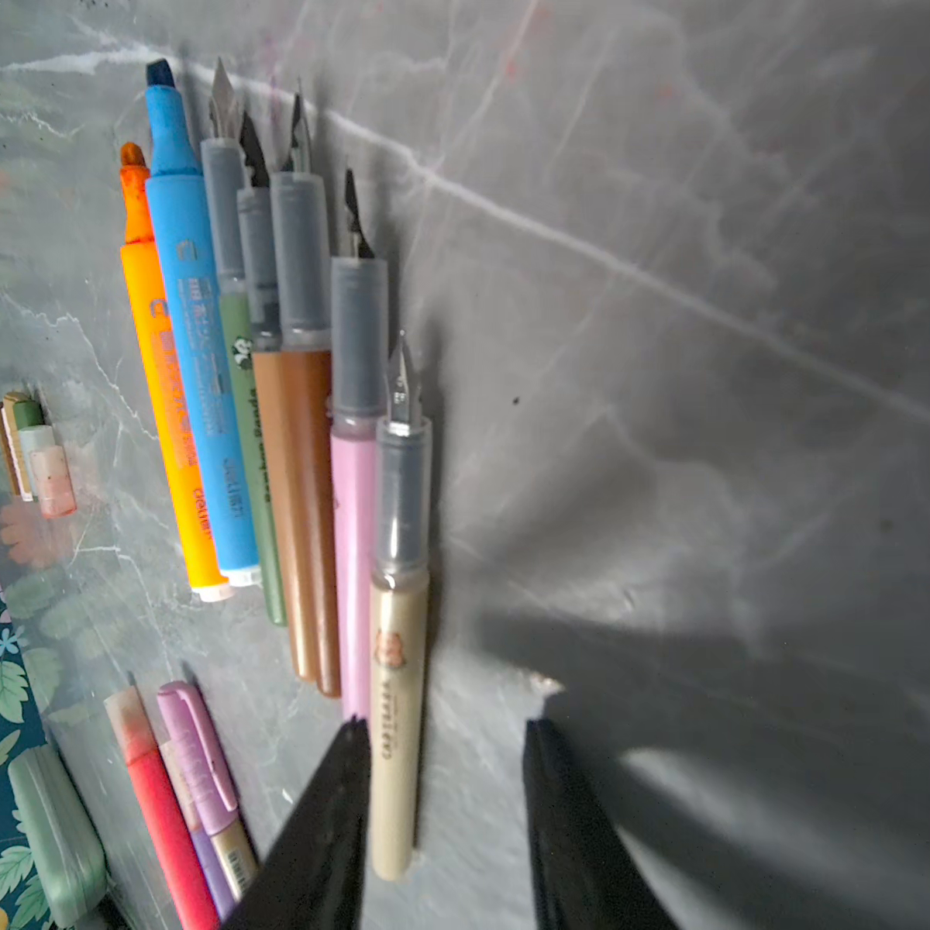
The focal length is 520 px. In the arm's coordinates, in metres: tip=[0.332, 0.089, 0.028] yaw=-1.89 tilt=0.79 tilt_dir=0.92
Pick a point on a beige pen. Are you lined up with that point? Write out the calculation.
Beige pen: pixel (405, 434)
Where the gripper would land, going straight down: (484, 705)
Gap right in the image ≈ -0.010 m
Gap up in the image ≈ 0.052 m
Image right, in the arm's axes = (cos(yaw), sin(yaw)) = (cos(-1.89), sin(-1.89)) = (-0.314, -0.949)
Image up, in the arm's axes = (-sin(yaw), cos(yaw)) = (0.949, -0.314)
Move = gap right × image right + gap up × image up = -0.010 × (-0.314, -0.949) + 0.052 × (0.949, -0.314) = (0.052, -0.007) m
New position = tip + move = (0.332, 0.089) + (0.052, -0.007) = (0.384, 0.082) m
Distance to move = √(0.052² + (-0.007)²) = 0.052 m
Lined up (within 0.02 m)? 0.052 ≥ 0.02, so no
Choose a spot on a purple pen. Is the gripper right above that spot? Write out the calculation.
Purple pen: pixel (184, 711)
Where the gripper would land, going straight down: (484, 705)
Gap right in the image ≈ -0.151 m
Gap up in the image ≈ -0.079 m
Image right, in the arm's axes = (cos(yaw), sin(yaw)) = (cos(-1.89), sin(-1.89)) = (-0.314, -0.949)
Image up, in the arm's axes = (-sin(yaw), cos(yaw)) = (0.949, -0.314)
Move = gap right × image right + gap up × image up = -0.151 × (-0.314, -0.949) + (-0.079) × (0.949, -0.314) = (-0.028, 0.168) m
New position = tip + move = (0.332, 0.089) + (-0.028, 0.168) = (0.304, 0.257) m
Distance to move = √((-0.028)² + 0.168²) = 0.170 m
Lined up (within 0.02 m)? 0.170 ≥ 0.02, so no
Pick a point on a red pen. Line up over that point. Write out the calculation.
Red pen: pixel (126, 708)
Where the gripper would land, going straight down: (484, 705)
Gap right in the image ≈ -0.241 m
Gap up in the image ≈ -0.126 m
Image right, in the arm's axes = (cos(yaw), sin(yaw)) = (cos(-1.89), sin(-1.89)) = (-0.314, -0.949)
Image up, in the arm's axes = (-sin(yaw), cos(yaw)) = (0.949, -0.314)
Move = gap right × image right + gap up × image up = -0.241 × (-0.314, -0.949) + (-0.126) × (0.949, -0.314) = (-0.044, 0.268) m
New position = tip + move = (0.332, 0.089) + (-0.044, 0.268) = (0.288, 0.357) m
Distance to move = √((-0.044)² + 0.268²) = 0.272 m
Lined up before moving (within 0.02 m)? 0.272 ≥ 0.02, so no
